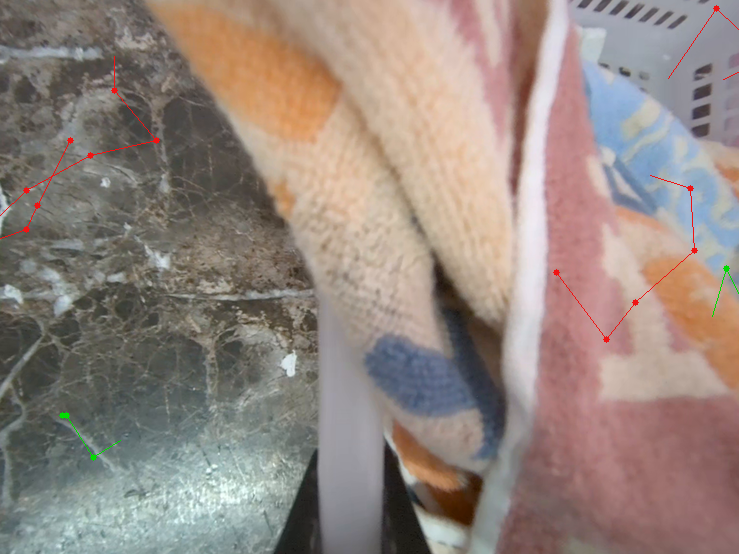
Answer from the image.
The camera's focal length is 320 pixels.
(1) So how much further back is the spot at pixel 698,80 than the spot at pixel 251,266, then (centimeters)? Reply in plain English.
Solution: Roughly 5.5 centimeters.
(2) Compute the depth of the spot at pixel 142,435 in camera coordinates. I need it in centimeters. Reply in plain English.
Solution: Looks like 14.6 centimeters.
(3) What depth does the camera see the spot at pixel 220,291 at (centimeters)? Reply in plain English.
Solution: The spot at pixel 220,291 sits about 15.3 centimeters away.
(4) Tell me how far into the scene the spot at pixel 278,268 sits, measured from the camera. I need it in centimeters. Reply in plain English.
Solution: Looks like 16.0 centimeters.
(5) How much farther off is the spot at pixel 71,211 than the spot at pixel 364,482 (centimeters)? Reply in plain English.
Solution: Just about 6.7 centimeters.
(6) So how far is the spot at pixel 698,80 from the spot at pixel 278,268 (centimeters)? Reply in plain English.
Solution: Just about 27.2 centimeters.
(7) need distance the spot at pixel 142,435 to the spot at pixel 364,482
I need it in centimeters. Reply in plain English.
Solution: Best guess: 13.6 centimeters.
